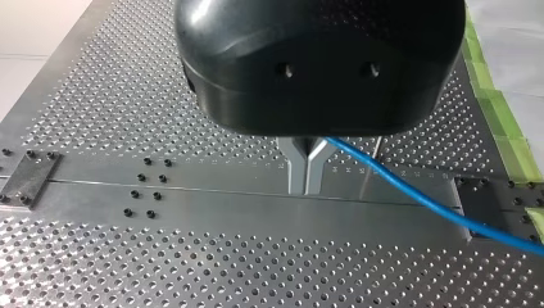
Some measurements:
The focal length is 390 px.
**Does the point at (365, 282) appear closer to the camera than the point at (484, 91) in this picture?**
Yes

**How far into the scene is the point at (465, 40), counting from the camera (m)?**
0.809 m

**Checking: how far is the point at (493, 262) from my camera right now (m)?**
0.483 m

**The point at (484, 91) is how far from the point at (404, 209) (m)?**
0.323 m

**How far is the point at (479, 243) from me, looking through this camera (m)?**
0.500 m

**Using depth, how far is the point at (465, 40) from the point at (84, 263) (m)?**
0.801 m

**i need the depth for the point at (404, 209)
I need it in m.**
0.531 m

**how far is it the point at (479, 243) to the point at (493, 262)
I need it in m.**
0.028 m

